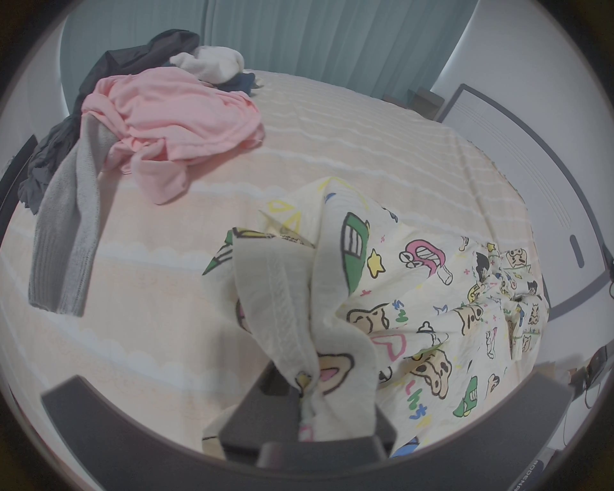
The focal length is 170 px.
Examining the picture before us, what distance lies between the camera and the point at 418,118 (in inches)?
24.95

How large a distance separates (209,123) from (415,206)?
0.28 m

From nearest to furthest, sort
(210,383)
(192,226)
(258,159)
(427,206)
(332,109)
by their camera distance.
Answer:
(210,383), (192,226), (258,159), (427,206), (332,109)

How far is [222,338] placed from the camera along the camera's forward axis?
3.50 inches

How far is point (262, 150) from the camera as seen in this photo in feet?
0.62

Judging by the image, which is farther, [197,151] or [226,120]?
[226,120]

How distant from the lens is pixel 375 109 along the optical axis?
548 millimetres

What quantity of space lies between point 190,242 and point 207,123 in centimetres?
12.7

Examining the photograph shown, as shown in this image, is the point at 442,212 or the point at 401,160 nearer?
the point at 442,212

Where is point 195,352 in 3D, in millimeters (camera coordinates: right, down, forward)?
(-69, 66, 80)

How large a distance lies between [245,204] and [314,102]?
1.437 feet

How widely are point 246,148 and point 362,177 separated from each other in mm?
156

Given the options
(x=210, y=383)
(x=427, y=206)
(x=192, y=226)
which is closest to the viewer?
(x=210, y=383)

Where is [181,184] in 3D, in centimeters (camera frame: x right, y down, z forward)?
(-11.6, -5.7, 12.6)

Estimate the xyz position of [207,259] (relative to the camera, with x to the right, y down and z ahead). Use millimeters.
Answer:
(-73, 10, 111)

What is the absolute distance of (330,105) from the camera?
15.33 inches

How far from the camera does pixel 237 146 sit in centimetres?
17.9

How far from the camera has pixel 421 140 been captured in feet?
1.53

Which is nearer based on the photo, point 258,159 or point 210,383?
point 210,383

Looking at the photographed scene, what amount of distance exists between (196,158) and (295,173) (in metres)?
0.10

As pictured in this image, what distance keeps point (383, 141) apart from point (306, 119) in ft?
0.59

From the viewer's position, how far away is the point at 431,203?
230 mm

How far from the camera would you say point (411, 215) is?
0.19 metres
